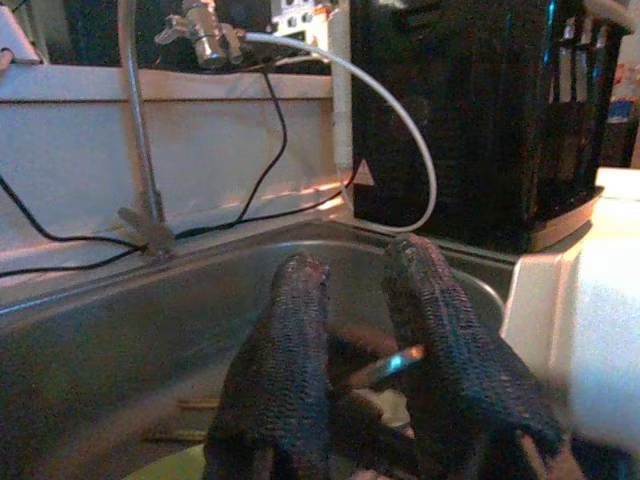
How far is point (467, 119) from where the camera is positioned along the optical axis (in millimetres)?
498

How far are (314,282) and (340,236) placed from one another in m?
0.53

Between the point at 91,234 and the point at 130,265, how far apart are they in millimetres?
62

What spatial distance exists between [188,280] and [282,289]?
1.523ft

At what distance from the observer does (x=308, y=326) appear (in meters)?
0.07

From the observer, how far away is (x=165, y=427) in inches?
19.20

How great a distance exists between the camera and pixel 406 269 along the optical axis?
0.280ft

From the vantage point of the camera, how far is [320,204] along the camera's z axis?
752 millimetres

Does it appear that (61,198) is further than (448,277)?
Yes

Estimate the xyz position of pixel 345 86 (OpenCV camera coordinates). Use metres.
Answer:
(0.034, -0.236, 0.620)

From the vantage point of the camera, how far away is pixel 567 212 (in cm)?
53.9

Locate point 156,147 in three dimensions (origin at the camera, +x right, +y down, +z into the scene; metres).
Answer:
(-0.224, -0.125, 0.543)

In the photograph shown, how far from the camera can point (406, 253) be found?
89 mm

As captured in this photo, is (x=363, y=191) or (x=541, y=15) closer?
(x=541, y=15)

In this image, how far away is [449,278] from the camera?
0.08 meters

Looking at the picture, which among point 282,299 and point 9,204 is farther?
point 9,204

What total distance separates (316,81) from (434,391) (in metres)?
0.69

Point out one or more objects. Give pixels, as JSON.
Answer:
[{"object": "metal utensil", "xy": [384, 368]}]
